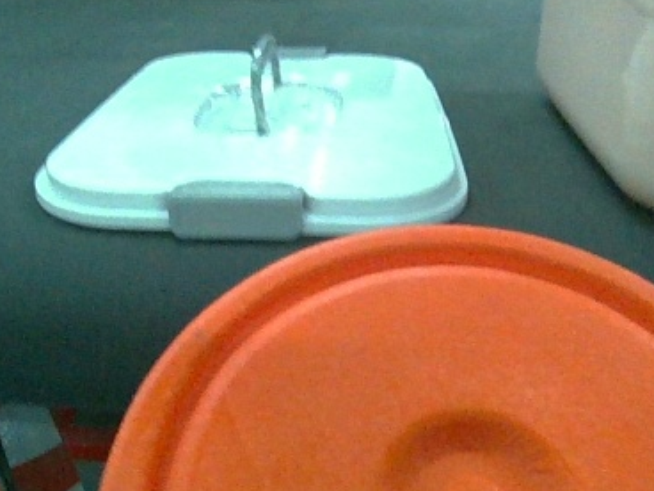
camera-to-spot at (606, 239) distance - 35.6 centimetres
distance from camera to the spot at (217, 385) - 7.1 centimetres
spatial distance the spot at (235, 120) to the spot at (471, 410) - 43.8 centimetres
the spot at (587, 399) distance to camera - 7.1 centimetres
